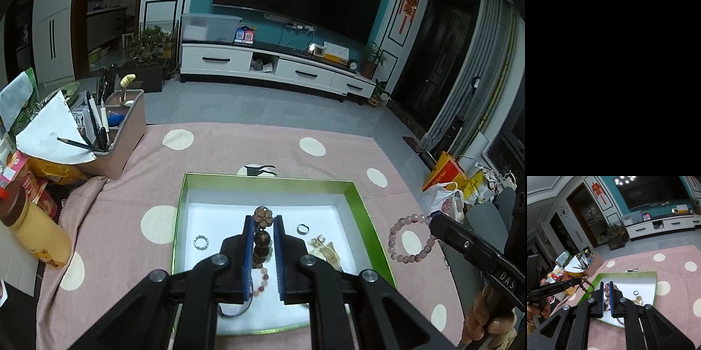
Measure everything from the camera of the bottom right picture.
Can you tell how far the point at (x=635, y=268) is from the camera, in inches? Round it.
about 17 in
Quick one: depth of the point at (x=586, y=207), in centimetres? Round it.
about 337 cm
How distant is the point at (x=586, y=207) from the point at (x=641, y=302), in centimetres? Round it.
about 457 cm
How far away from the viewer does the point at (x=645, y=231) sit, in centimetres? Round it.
about 159 cm
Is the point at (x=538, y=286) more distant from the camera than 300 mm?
no
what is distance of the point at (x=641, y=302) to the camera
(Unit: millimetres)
about 257 mm
